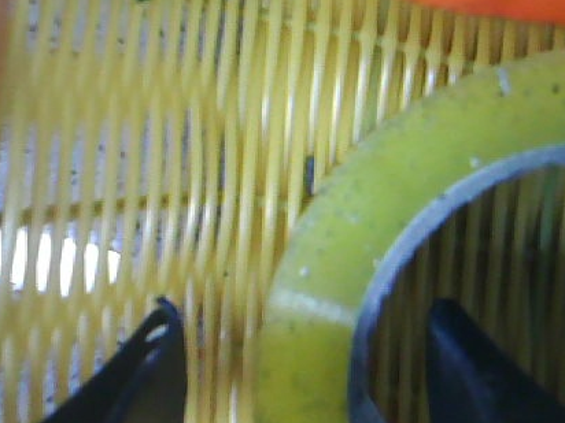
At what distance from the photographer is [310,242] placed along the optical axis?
11.1 cm

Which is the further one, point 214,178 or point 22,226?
point 214,178

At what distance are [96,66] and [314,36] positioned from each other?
0.175 feet

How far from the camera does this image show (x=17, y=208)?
0.391ft

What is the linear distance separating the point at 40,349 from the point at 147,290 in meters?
0.026

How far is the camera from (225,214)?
155mm

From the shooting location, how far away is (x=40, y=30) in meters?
0.118

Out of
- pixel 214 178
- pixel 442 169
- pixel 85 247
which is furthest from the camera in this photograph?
pixel 214 178

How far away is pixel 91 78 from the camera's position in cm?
12.9

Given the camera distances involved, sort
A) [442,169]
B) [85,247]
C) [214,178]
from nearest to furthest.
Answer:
[442,169] < [85,247] < [214,178]

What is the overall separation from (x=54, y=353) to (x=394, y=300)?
7.4 cm

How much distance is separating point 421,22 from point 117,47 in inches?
2.80

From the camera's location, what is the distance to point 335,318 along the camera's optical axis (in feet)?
0.365

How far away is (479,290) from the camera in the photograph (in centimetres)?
15.8

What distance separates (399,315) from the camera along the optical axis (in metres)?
0.158

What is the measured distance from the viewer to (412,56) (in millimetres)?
156

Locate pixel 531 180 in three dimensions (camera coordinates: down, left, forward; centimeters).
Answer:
(-0.7, -5.8, 15.5)

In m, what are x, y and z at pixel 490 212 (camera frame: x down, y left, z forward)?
(0.000, -0.049, 0.156)

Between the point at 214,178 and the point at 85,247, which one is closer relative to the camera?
the point at 85,247

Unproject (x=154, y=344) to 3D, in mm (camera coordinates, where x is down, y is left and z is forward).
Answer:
(20, 19, 101)

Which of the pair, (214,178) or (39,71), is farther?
(214,178)

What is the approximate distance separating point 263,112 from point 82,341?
6.4 cm

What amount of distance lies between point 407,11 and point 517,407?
0.104m
